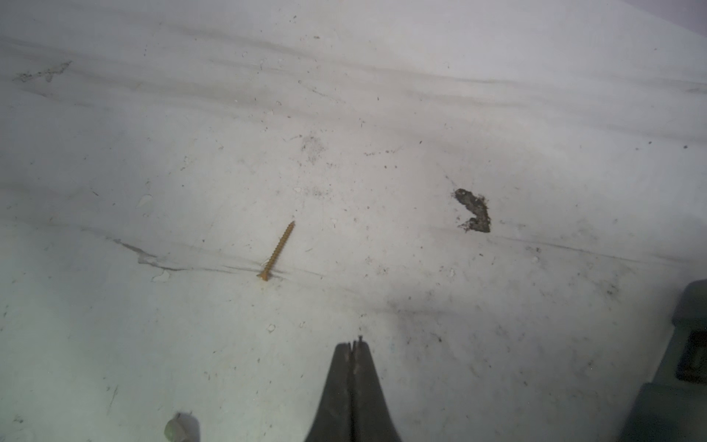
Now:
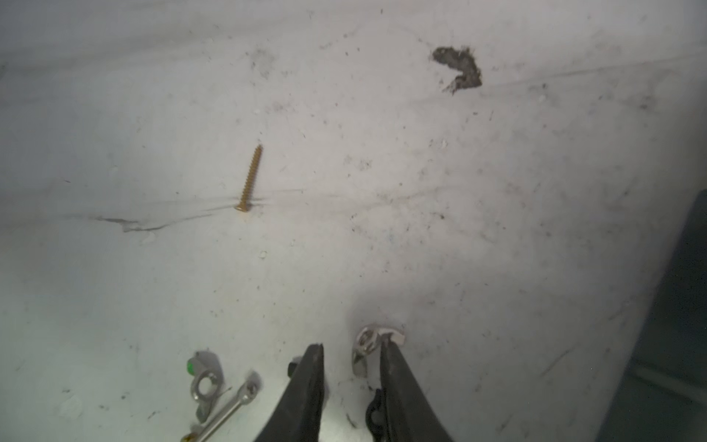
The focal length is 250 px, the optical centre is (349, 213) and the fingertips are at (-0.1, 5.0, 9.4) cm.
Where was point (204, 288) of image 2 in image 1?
[204, 345]
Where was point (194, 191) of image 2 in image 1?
[220, 244]
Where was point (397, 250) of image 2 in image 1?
[395, 360]
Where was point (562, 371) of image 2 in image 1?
out of view
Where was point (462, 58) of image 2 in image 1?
[477, 204]
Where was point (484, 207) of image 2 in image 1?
[476, 341]
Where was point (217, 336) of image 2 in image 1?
[205, 400]
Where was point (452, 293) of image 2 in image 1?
[437, 417]
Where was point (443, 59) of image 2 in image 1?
[463, 200]
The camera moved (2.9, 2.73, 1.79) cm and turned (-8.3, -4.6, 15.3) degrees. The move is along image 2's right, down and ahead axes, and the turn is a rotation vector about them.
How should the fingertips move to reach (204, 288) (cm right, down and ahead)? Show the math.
Same point in image 1: (204, 345)
Lens distortion: small
Without the rotation = (204, 345) rotated by (8.3, 4.6, -15.3) degrees = (269, 325)
Shift in x = 269 - 204 = 65 px
Pixels from centre = 269 - 349 = -80 px
Depth = (focal length × move right - pixels from centre × move ahead) / shift = (250 × 2.9 - (-80) × 1.79) / 65 = (725 - (-143.2)) / 65 = 868.2 / 65 = 13.4 cm
Right of the camera ≈ -7.8 cm
Down from the camera ≈ 3.8 cm
From the fingertips = (right, down, depth) - fingertips = (-7.8, 3.8, 13.4) - (-0.1, 5.0, 9.4) = (-7.7, -1.2, 4.0) cm
Would the fingertips close on that exact spot? no
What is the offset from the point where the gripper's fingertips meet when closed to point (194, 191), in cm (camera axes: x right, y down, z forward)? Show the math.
Same point in image 1: (220, 244)
Lens distortion: small
Without the rotation = (220, 244) rotated by (8.3, 4.6, -15.3) degrees = (253, 236)
Shift in x = 253 - 194 = 59 px
Pixels from centre = 253 - 349 = -96 px
Depth = (focal length × move right - pixels from centre × move ahead) / shift = (250 × 2.9 - (-96) × 1.79) / 59 = (725 - (-171.84)) / 59 = 896.84 / 59 = 15.2 cm
Right of the camera = (x - centre x) × depth / focal length = (194 - 349) × 15.2 / 250 = -9.4 cm
Down from the camera = (y - centre y) × depth / focal length = (191 - 213) × 15.2 / 250 = -1.3 cm
From the fingertips = (right, down, depth) - fingertips = (-9.4, -1.3, 15.2) - (-0.1, 5.0, 9.4) = (-9.3, -6.3, 5.8) cm
Would the fingertips close on that exact spot? no
